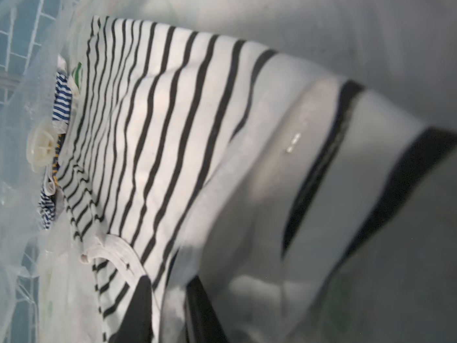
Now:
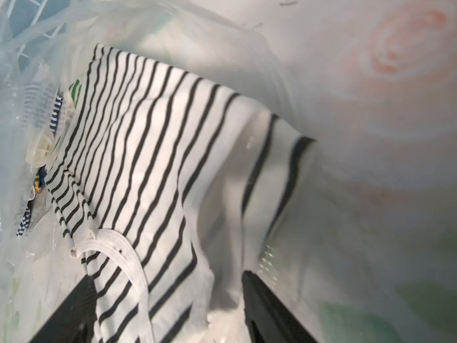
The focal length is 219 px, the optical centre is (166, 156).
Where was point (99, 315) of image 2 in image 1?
[110, 337]
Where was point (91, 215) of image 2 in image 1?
[98, 218]
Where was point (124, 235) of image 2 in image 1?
[131, 245]
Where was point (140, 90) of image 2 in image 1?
[138, 66]
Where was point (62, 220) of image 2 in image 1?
[73, 221]
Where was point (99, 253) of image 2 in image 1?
[108, 262]
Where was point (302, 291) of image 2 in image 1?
out of view
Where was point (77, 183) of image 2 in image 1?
[86, 180]
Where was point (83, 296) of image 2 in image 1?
on the gripper
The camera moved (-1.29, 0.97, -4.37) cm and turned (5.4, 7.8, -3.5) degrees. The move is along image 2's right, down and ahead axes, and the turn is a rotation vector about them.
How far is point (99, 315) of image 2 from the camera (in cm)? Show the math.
In image 1: (110, 337)
Lens distortion: small, but non-square pixels can throw off triangulation
Depth ≈ 18.3 cm
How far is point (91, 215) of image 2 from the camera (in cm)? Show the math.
In image 1: (98, 218)
Lens distortion: small
Without the rotation = (98, 218) rotated by (-5.4, -7.8, 3.5) degrees = (56, 240)
Disparity in x = 56 - 91 = -35 px
Pixels from centre = 56 - 166 = -110 px
Depth = (focal length × move right - pixels from centre × move ahead) / disparity = (219 × (-1.29) - (-110) × (-4.37)) / (-35) = (-282.51 - 480.7) / (-35) = -763.21 / (-35) = 21.8 cm
